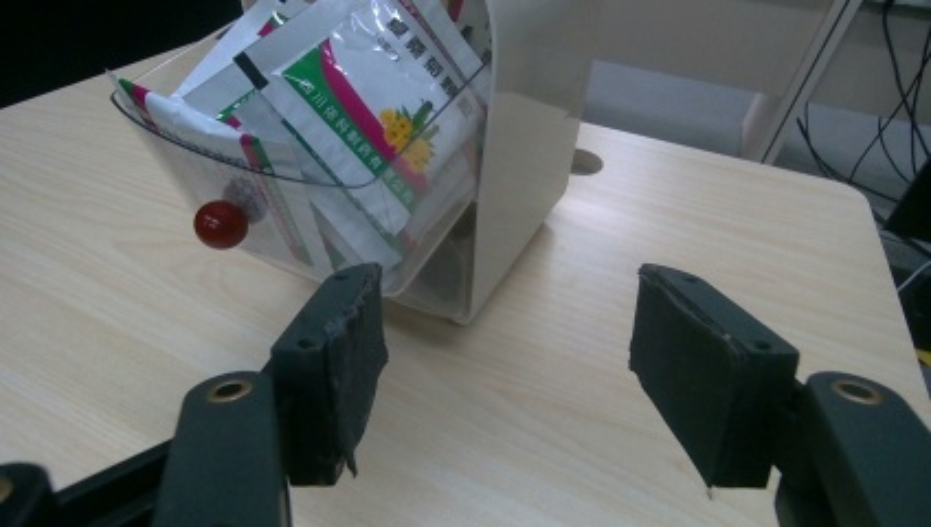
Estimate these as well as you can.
[request] will need to grip the red knob, how wide is it
[reply] 1.7cm
[request] What's the camera's distance to the red knob?
[1] 30.8cm [2] 58.5cm [3] 16.2cm
[reply] 3
